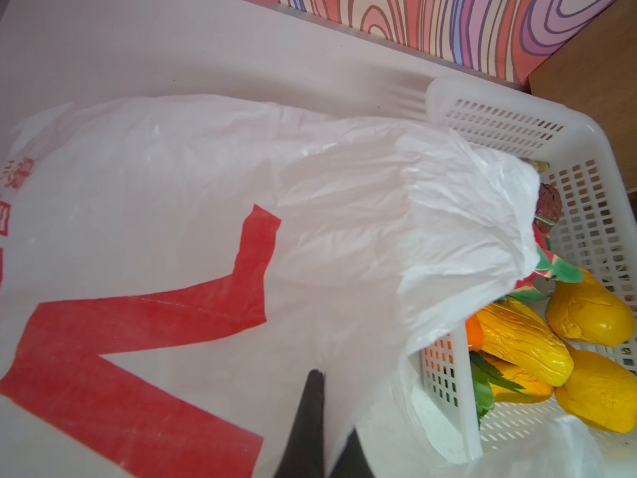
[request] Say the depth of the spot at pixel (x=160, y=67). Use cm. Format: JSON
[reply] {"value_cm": 32.1}
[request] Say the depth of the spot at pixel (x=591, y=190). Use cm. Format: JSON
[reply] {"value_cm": 34.4}
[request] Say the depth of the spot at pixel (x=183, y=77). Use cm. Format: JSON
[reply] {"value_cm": 32.6}
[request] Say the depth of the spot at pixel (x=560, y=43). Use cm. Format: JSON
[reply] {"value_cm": 45.2}
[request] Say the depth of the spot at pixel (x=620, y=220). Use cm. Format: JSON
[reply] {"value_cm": 31.7}
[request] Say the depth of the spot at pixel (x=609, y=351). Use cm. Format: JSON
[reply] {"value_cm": 31.4}
